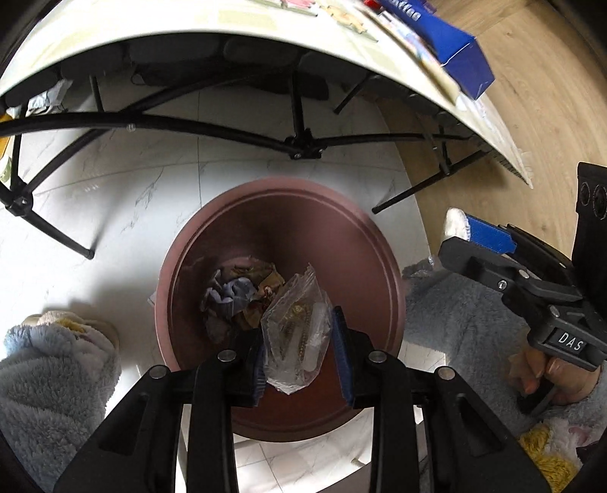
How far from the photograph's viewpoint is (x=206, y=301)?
32.3 cm

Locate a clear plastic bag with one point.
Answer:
(294,341)

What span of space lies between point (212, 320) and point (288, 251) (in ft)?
0.541

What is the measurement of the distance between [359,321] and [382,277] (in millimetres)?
78

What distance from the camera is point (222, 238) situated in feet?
0.857

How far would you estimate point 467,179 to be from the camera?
0.634 meters

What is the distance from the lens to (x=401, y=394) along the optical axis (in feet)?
0.192

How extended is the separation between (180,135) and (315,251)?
497 millimetres

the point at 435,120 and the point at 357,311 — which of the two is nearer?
the point at 435,120

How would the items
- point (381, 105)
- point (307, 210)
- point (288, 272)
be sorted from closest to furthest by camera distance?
point (307, 210) → point (288, 272) → point (381, 105)

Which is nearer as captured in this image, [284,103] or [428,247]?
[284,103]

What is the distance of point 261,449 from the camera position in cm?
44.1

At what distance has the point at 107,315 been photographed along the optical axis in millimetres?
367

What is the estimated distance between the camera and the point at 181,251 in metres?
0.169

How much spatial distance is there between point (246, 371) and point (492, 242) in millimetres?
177

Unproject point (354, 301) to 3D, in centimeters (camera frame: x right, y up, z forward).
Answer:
(7.5, -7.0, 32.4)

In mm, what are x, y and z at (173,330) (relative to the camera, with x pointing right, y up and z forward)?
(-102, -63, 158)

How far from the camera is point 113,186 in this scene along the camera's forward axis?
0.415m
